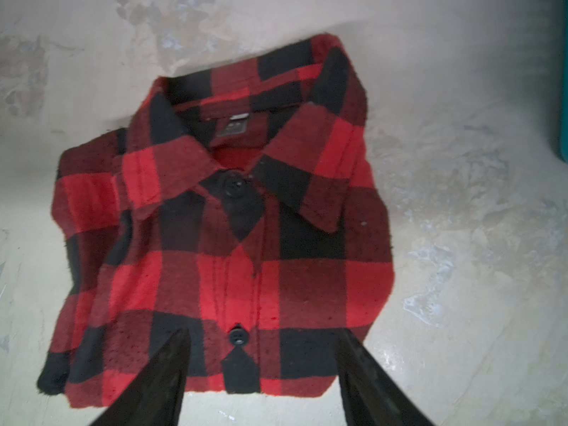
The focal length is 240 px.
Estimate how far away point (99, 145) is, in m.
0.191
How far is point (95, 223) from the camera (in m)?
0.175
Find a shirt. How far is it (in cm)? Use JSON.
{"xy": [222, 220], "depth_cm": 15.4}
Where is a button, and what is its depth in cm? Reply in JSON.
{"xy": [239, 336], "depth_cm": 13.9}
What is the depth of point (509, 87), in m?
0.175
